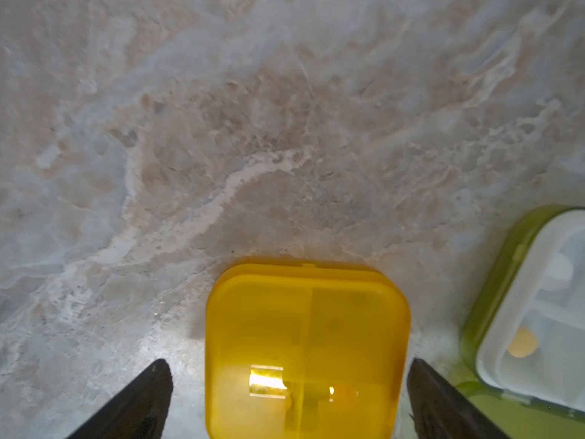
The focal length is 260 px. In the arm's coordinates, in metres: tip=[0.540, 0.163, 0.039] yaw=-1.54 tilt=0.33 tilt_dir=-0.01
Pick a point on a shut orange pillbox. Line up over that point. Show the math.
Shut orange pillbox: pixel (306, 338)
Where the gripper would land: (285, 367)
Error right in the image ≈ 0.008 m
Error up in the image ≈ 0.011 m
Image right, in the arm's axes = (cos(yaw), sin(yaw)) = (cos(-1.54), sin(-1.54)) = (0.031, -1.000)
Image up, in the arm's axes = (-sin(yaw), cos(yaw)) = (1.000, 0.031)
Move = error right × image right + error up × image up = 0.008 × (0.031, -1.000) + 0.011 × (1.000, 0.031) = (0.011, -0.008) m
Target = tip + move = (0.540, 0.163) + (0.011, -0.008) = (0.551, 0.155) m
Distance to move = √(0.011² + (-0.008)²) = 0.014 m
Lined up already (within 0.02 m)? 0.014 < 0.02, so yes
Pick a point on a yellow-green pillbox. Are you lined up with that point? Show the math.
Yellow-green pillbox: pixel (571, 318)
Where the gripper would land: (285, 367)
Error right in the image ≈ 0.107 m
Error up in the image ≈ 0.018 m
Image right, in the arm's axes = (cos(yaw), sin(yaw)) = (cos(-1.54), sin(-1.54)) = (0.031, -1.000)
Image up, in the arm's axes = (-sin(yaw), cos(yaw)) = (1.000, 0.031)
Move = error right × image right + error up × image up = 0.107 × (0.031, -1.000) + 0.018 × (1.000, 0.031) = (0.021, -0.106) m
Target = tip + move = (0.540, 0.163) + (0.021, -0.106) = (0.561, 0.057) m
Distance to move = √(0.021² + (-0.106)²) = 0.108 m
Lined up (within 0.02 m)? 0.108 ≥ 0.02, so no
